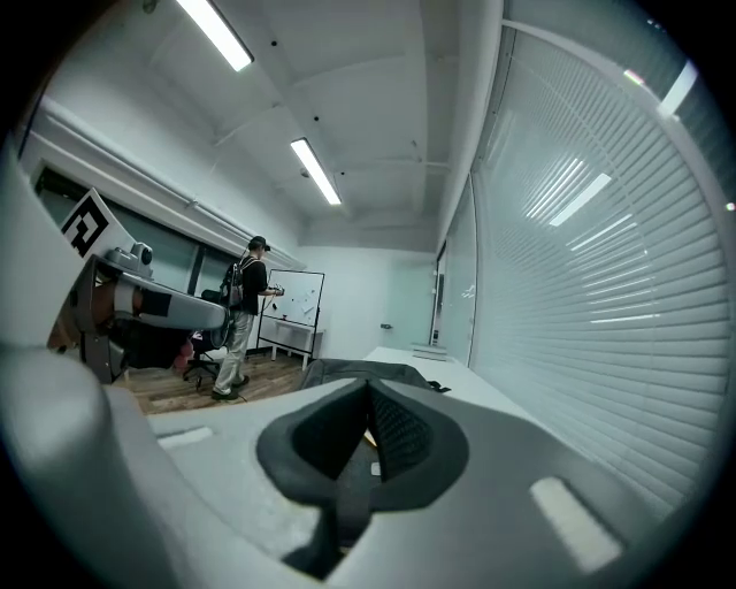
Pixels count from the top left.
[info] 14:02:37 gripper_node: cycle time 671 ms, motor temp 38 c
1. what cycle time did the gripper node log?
it logged a cycle time of 671 ms.
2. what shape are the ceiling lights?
long, thin rectangles
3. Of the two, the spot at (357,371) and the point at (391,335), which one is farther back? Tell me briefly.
The point at (391,335) is farther.
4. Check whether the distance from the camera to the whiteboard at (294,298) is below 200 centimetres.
No
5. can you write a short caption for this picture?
a fisheye view of an office room with someone in a cap standing near a whiteboard.
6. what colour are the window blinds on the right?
the blinds are white.
